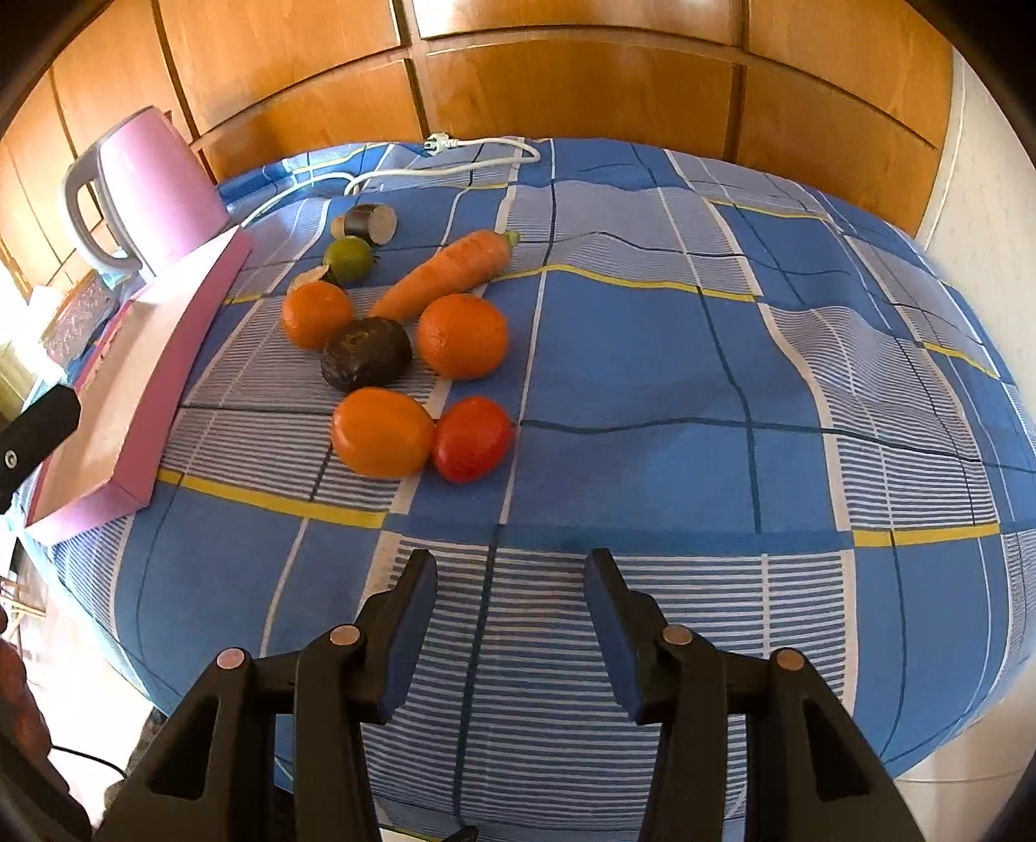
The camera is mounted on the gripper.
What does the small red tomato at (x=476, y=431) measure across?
~3.0 cm.

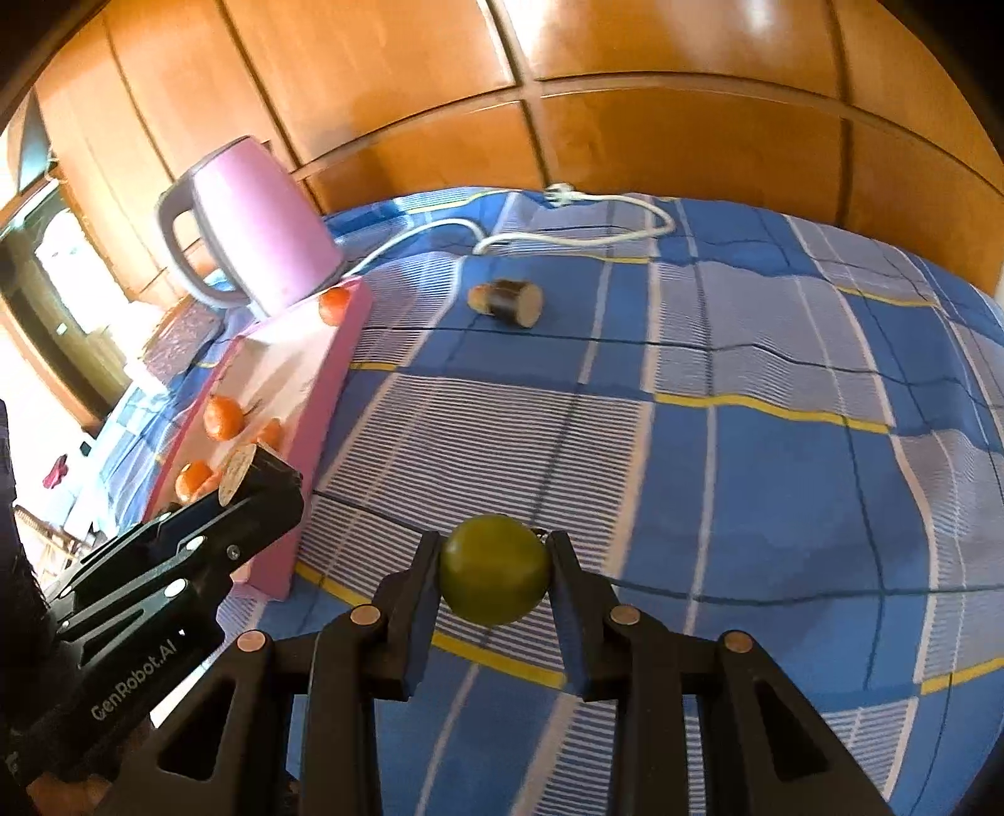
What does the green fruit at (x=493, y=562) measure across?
~3.0 cm.

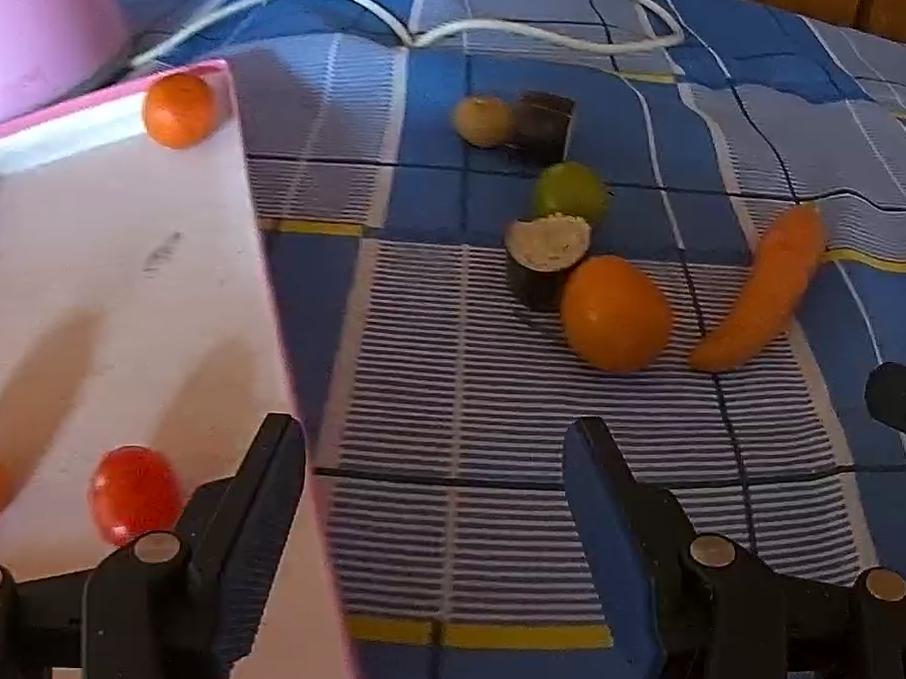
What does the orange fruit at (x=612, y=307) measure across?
~3.9 cm.

